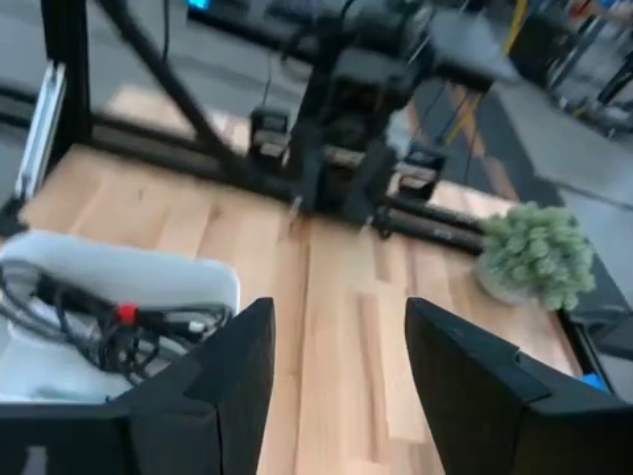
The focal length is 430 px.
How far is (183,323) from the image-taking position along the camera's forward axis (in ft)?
1.225

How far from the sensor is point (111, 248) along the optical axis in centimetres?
37.0

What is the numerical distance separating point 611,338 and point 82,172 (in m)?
2.216

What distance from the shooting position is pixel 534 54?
3.759 meters

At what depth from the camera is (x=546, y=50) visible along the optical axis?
3.702m

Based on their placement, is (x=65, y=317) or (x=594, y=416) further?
(x=65, y=317)

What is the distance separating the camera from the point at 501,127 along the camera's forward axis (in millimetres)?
3177

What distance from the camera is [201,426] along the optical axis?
0.172 feet

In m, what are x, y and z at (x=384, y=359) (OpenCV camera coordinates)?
(0.076, 0.137, 0.481)

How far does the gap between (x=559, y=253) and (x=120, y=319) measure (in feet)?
1.626

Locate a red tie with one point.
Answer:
(125, 313)

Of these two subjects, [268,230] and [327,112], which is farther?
[268,230]

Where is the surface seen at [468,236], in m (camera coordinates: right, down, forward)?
(0.235, -0.001, 0.665)

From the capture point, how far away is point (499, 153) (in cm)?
285.9

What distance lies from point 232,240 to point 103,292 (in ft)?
0.587

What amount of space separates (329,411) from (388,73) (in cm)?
32.0

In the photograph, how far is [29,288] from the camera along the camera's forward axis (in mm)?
347

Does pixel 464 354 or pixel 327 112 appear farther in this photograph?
pixel 327 112
